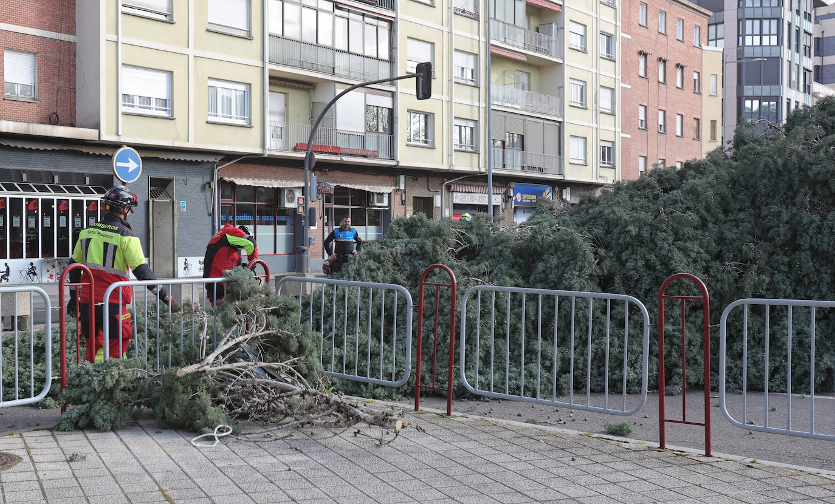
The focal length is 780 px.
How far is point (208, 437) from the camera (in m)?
5.473
